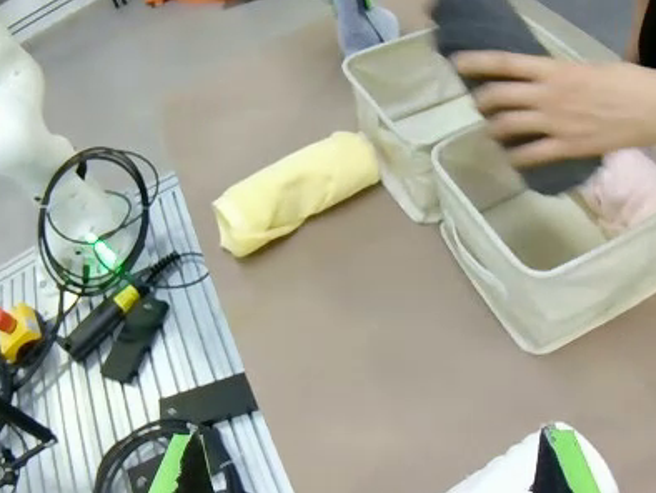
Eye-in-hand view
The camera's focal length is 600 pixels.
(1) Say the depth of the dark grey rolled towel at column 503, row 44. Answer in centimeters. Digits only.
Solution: 45.9
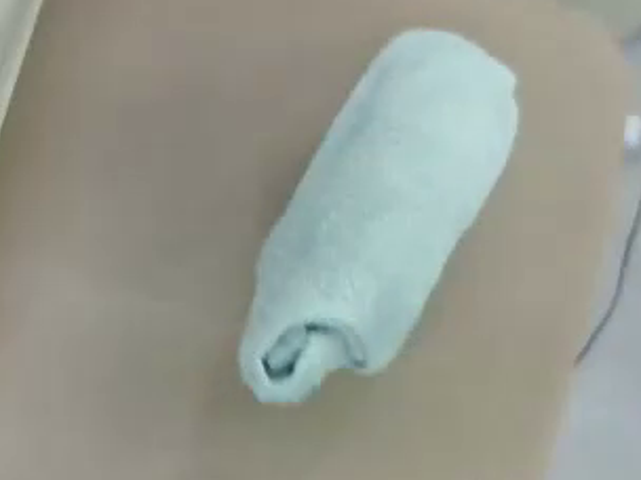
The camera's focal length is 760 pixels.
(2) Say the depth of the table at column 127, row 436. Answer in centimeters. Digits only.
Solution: 39.9
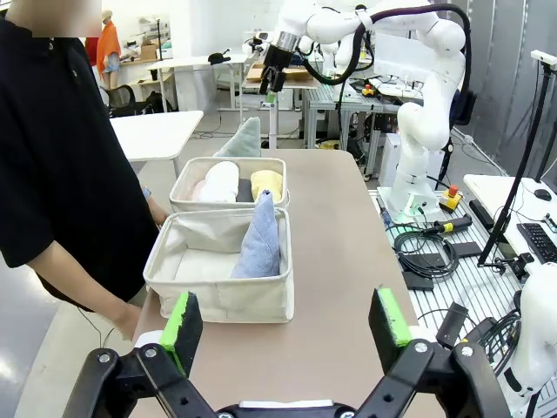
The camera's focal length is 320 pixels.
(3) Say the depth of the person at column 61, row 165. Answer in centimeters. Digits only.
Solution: 49.4
